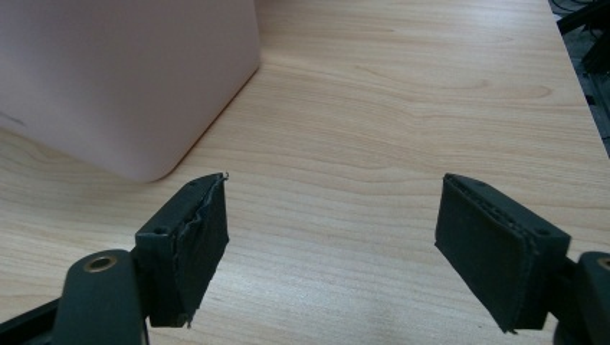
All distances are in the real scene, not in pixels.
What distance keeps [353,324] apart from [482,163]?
0.402 feet

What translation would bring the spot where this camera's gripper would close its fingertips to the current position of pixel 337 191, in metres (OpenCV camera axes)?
(0.010, 0.005, 0.070)

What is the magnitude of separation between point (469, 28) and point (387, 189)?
0.19 meters

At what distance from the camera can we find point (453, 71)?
0.779 ft

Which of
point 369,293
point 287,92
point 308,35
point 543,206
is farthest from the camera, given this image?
point 308,35

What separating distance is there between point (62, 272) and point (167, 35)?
0.14 m

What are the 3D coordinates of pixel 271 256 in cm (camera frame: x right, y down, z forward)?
(-1.7, 4.4, 16.3)

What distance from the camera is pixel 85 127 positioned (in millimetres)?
149

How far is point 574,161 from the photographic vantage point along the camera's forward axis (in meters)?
0.18

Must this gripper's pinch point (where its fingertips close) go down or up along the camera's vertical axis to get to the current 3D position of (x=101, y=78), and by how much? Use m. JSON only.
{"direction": "up", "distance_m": 0.048}

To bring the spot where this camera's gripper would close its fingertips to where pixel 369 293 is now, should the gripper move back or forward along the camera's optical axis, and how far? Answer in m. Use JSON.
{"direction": "forward", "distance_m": 0.037}

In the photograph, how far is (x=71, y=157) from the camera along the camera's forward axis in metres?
0.21

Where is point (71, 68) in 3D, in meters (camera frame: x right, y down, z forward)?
(-0.094, -0.042, 0.125)

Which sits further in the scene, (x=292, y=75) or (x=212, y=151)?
(x=292, y=75)

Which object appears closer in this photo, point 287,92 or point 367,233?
point 367,233

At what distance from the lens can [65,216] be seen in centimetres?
18.5

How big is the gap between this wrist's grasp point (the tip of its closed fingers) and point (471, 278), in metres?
0.05

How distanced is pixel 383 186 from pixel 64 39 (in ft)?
0.53

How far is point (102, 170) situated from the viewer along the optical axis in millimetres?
202

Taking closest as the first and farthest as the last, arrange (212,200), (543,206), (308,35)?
1. (212,200)
2. (543,206)
3. (308,35)

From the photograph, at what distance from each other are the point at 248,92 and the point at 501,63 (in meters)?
0.20

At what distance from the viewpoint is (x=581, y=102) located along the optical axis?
21.1cm

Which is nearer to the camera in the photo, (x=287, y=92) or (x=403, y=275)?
(x=403, y=275)

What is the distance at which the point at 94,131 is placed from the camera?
151 millimetres

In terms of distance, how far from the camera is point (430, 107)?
21.7 centimetres

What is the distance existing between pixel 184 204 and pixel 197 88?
5.29 inches

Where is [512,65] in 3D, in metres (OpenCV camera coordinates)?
(0.159, -0.082, 0.237)
